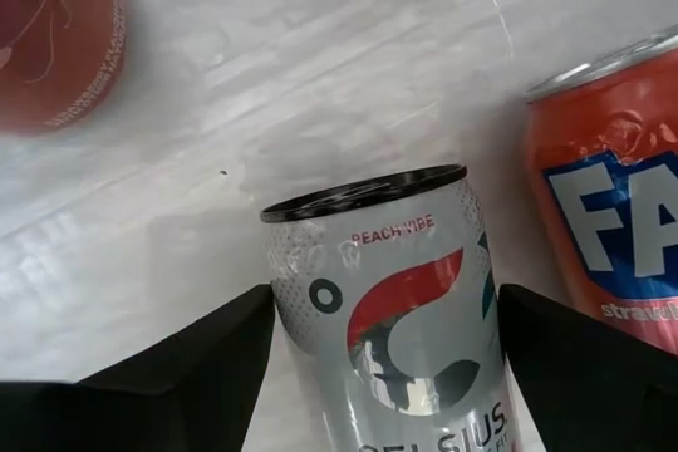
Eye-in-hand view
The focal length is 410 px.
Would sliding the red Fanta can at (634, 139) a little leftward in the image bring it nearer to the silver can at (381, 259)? yes
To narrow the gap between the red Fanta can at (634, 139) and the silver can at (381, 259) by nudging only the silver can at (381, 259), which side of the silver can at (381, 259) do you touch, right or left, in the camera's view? left
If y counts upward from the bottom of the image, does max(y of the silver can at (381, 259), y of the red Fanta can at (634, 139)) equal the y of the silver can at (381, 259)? no
